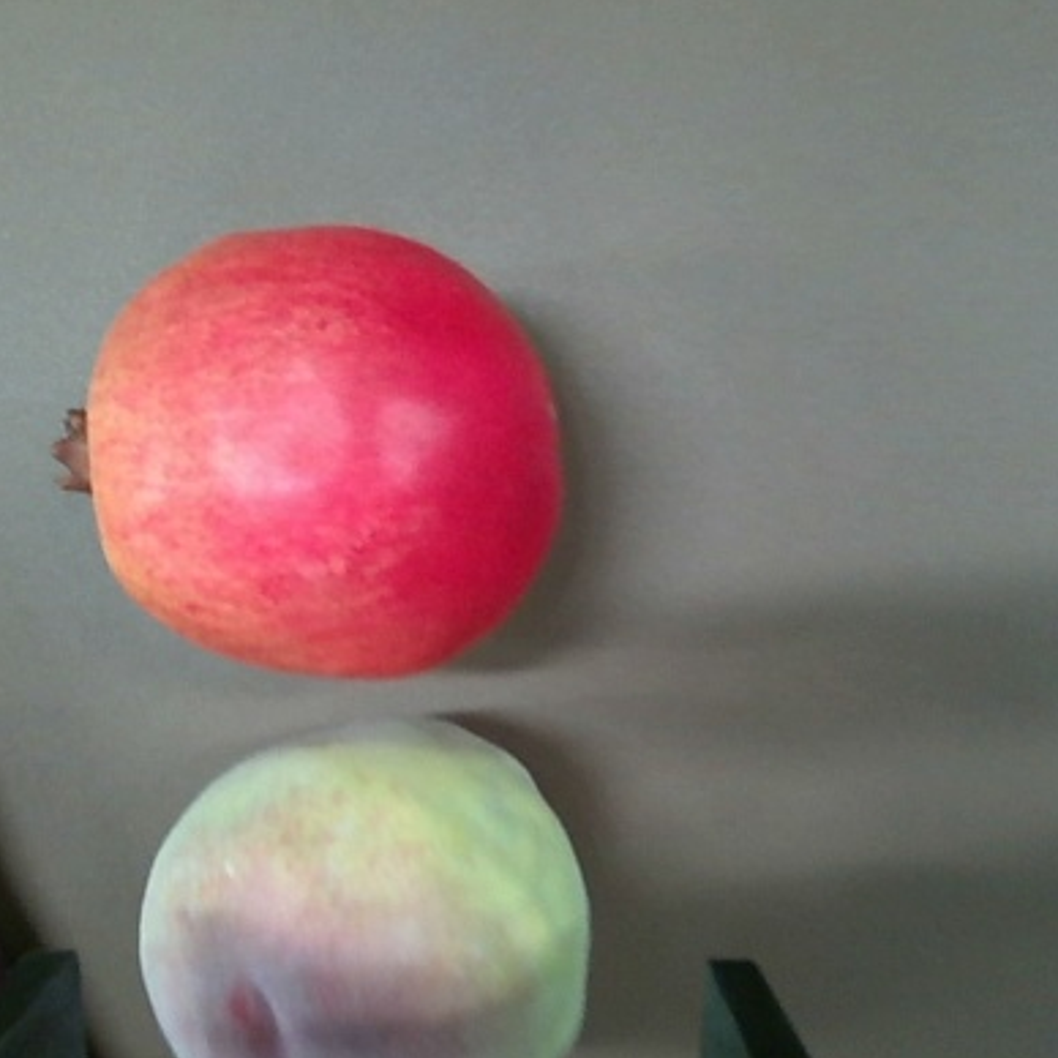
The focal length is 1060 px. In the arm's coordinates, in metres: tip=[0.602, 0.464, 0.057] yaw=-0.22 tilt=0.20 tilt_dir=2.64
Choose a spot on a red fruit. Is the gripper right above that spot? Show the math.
Red fruit: at (314, 451)
Going straight down, the gripper lands at: (400, 982)
Gap right in the picture ~ -0.008 m
Gap up in the picture ~ 0.081 m
Picture right, in the arm's axes = (cos(yaw), sin(yaw)) = (cos(-0.22), sin(-0.22)) = (0.976, -0.218)
Picture up, in the arm's axes = (-sin(yaw), cos(yaw)) = (0.218, 0.976)
Move = gap right * picture right + gap up * picture up = -0.008 * (0.976, -0.218) + 0.081 * (0.218, 0.976) = (0.010, 0.081) m
Goal = tip + move = (0.602, 0.464) + (0.010, 0.081) = (0.612, 0.545) m
Length of the move = sqrt(0.010**2 + 0.081**2) = 0.082 m
Lined up (within 0.02 m)? 0.082 >= 0.02, so no
